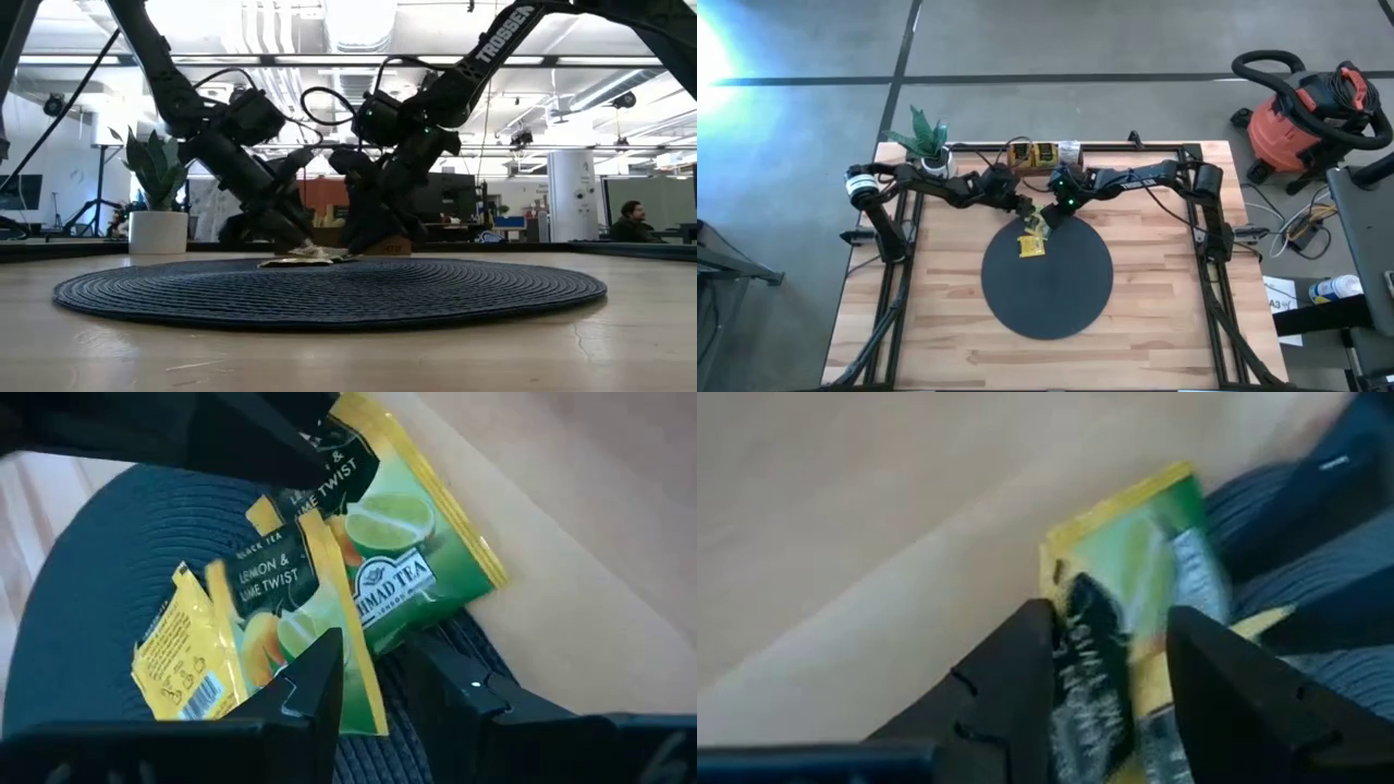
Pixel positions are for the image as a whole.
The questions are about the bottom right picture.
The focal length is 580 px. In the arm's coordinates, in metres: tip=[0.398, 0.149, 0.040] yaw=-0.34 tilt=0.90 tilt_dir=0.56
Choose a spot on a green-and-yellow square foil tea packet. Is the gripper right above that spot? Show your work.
Green-and-yellow square foil tea packet: pixel (1136, 586)
Where the gripper would land: (1082, 633)
Offset right in the picture ≈ 0.016 m
Offset up in the picture ≈ 0.012 m
Picture right, in the arm's axes = (cos(yaw), sin(yaw)) = (cos(-0.34), sin(-0.34)) = (0.943, -0.333)
Picture up, in the arm's axes = (-sin(yaw), cos(yaw)) = (0.333, 0.943)
Move = offset right * picture right + offset up * picture up = 0.016 * (0.943, -0.333) + 0.012 * (0.333, 0.943) = (0.019, 0.006) m
Target = tip + move = (0.398, 0.149) + (0.019, 0.006) = (0.417, 0.155) m
Length of the move = sqrt(0.019^2 + 0.006^2) = 0.01992 m
Lined up (within 0.02 m)? 0.01992 < 0.02, so yes
